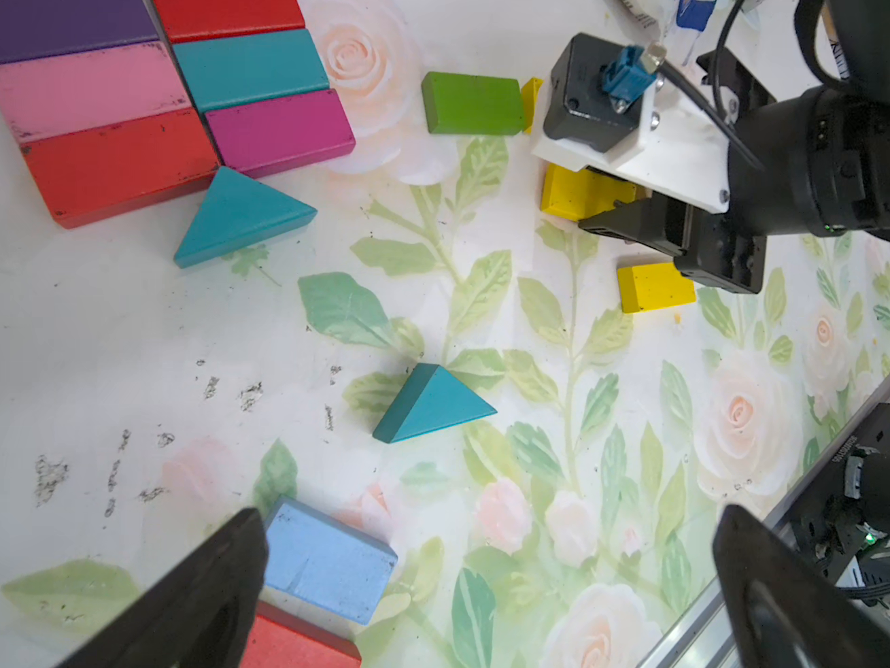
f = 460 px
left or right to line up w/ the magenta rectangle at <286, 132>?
left
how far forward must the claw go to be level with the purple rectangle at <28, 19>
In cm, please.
About 13.9 cm along the axis.
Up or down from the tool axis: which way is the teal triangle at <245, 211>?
To aim directly at the teal triangle at <245, 211>, the end effector must shift, in its own frame, up.
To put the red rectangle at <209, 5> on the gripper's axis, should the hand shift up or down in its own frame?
For pointing at the red rectangle at <209, 5>, the required vertical shift in the end effector's frame is up.
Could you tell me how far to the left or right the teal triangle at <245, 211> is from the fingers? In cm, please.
About 10.5 cm left.
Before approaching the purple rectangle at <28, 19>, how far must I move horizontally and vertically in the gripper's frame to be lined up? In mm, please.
It's 183 mm left and 92 mm up in the gripper's frame.
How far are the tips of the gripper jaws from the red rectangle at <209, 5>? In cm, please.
Something like 24.1 cm.
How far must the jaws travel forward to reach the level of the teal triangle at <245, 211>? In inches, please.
It's 4.7 in.
